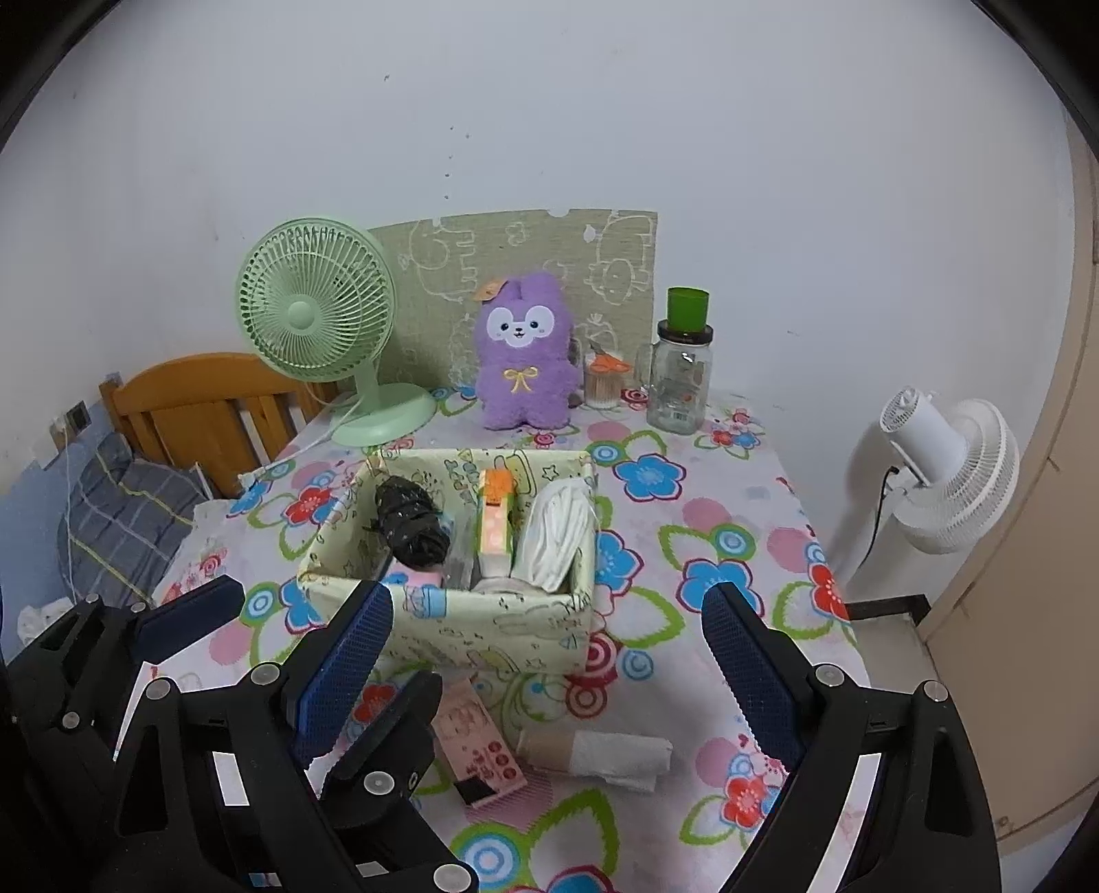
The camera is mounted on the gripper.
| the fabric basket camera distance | 10in |
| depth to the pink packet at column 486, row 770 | 9in |
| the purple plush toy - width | 5in |
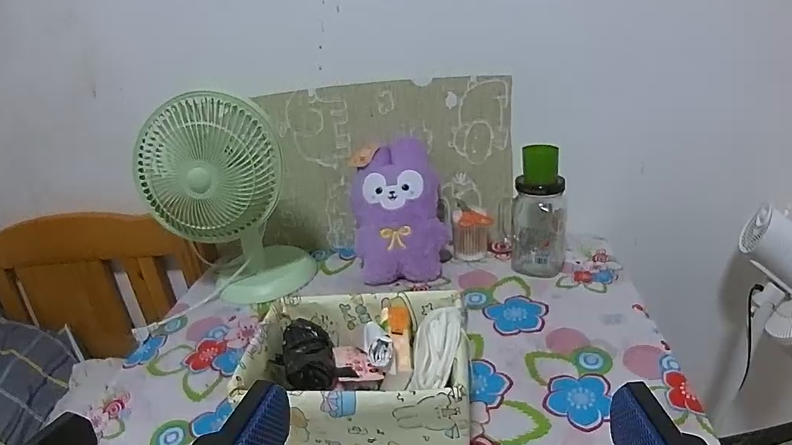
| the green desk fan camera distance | 21in |
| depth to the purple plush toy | 27in |
